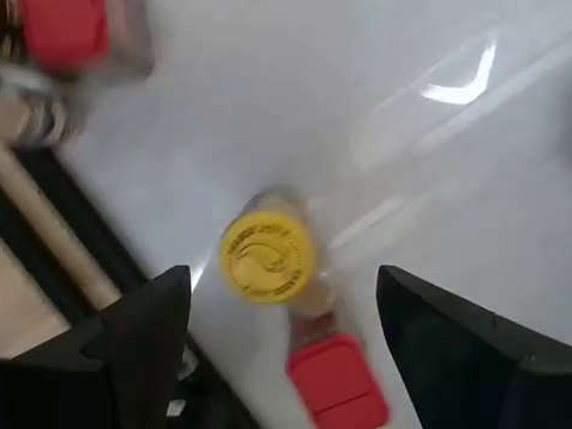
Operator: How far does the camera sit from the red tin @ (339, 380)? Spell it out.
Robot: Twenty-three centimetres.
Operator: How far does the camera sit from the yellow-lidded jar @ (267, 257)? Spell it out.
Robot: Eighteen centimetres.
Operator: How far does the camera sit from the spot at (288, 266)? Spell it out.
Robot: Eighteen centimetres.
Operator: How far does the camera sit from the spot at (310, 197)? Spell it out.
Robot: Thirty centimetres.
